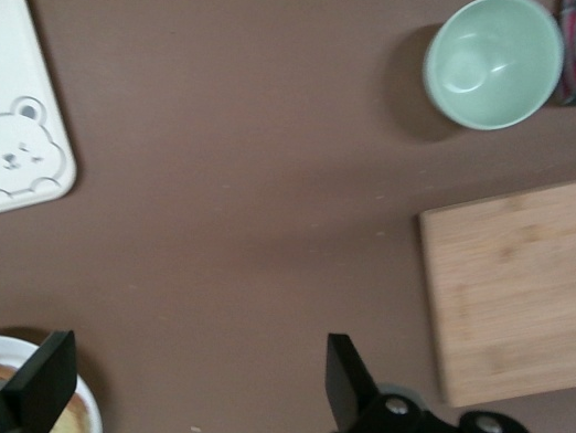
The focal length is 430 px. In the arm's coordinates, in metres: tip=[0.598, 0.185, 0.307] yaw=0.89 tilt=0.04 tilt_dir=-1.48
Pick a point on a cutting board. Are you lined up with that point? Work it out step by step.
Cutting board: pixel (503, 257)
Spot straight below the gripper: (228, 202)
Offset right in the image ~ 0.300 m
Offset up in the image ~ -0.062 m
Image right, in the arm's axes = (cos(yaw), sin(yaw)) = (cos(0.89), sin(0.89)) = (0.629, 0.777)
Image up, in the arm's axes = (-sin(yaw), cos(yaw)) = (-0.777, 0.629)
Move = offset right * image right + offset up * image up = 0.300 * (0.629, 0.777) + (-0.062) * (-0.777, 0.629) = (0.237, 0.194) m
New position = tip + move = (0.598, 0.185) + (0.237, 0.194) = (0.835, 0.379) m
Distance to move = sqrt(0.237**2 + 0.194**2) = 0.306 m
Lined up (within 0.02 m)? 0.306 >= 0.02, so no
